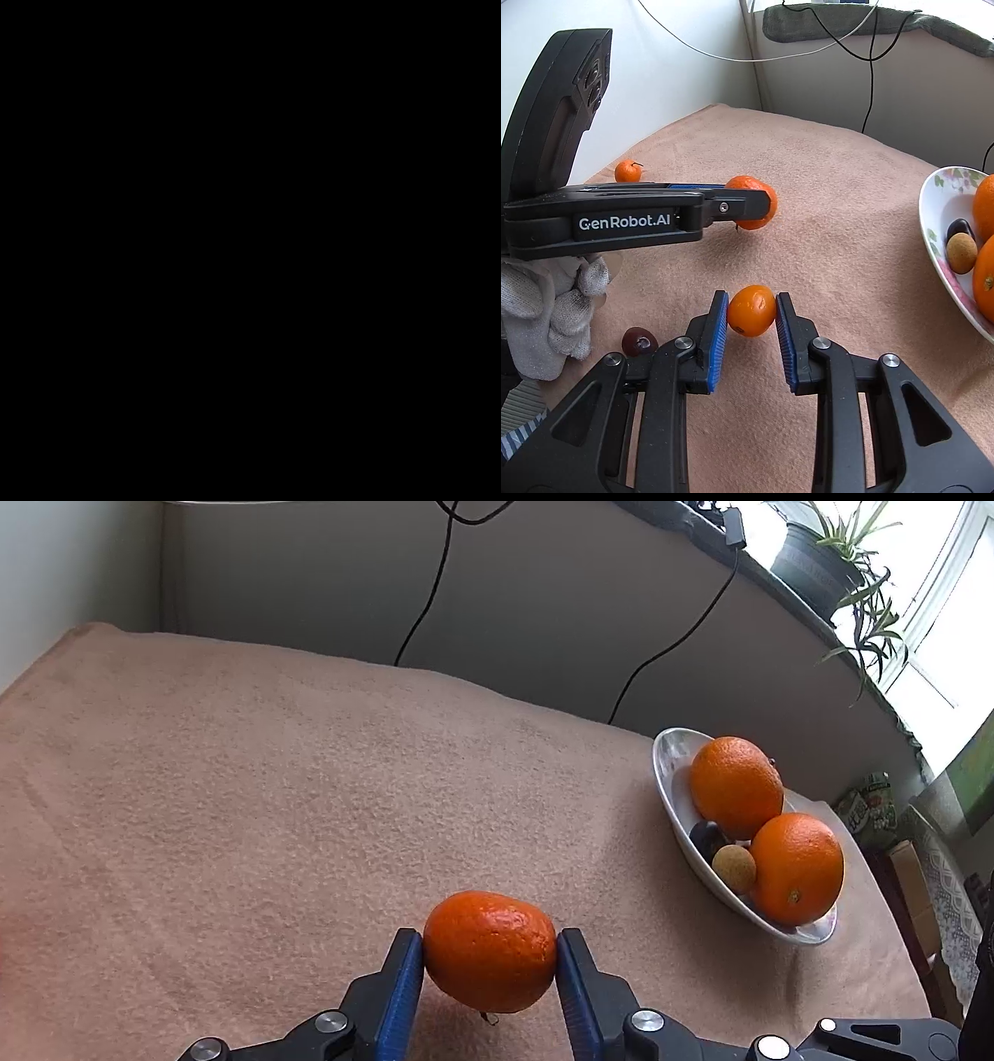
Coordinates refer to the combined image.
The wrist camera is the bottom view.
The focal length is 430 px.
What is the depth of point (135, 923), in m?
0.11
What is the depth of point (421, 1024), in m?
0.13
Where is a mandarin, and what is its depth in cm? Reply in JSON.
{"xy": [489, 950], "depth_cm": 10.7}
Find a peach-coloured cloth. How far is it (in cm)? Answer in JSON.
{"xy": [253, 755], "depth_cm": 17.0}
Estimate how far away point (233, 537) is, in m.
0.26
